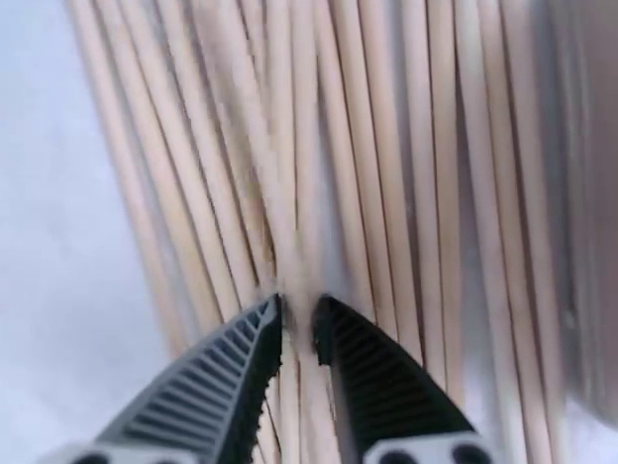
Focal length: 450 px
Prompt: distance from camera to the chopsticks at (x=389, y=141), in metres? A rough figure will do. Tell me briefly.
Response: The chopsticks at (x=389, y=141) appears at a camera distance of 0.12 metres.

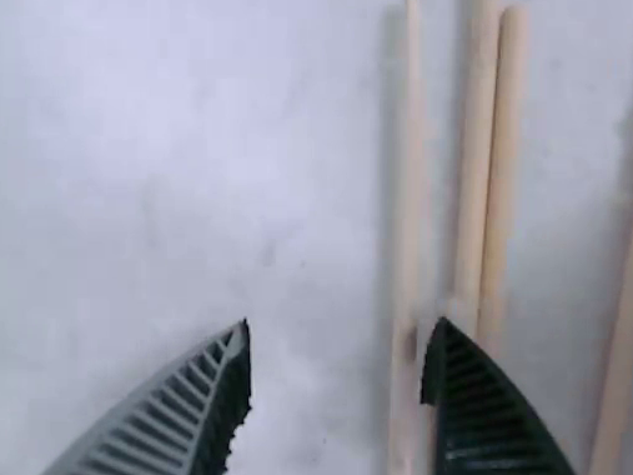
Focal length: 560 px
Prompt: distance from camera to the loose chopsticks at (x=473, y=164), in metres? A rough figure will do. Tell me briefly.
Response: The loose chopsticks at (x=473, y=164) appears at a camera distance of 0.13 metres.

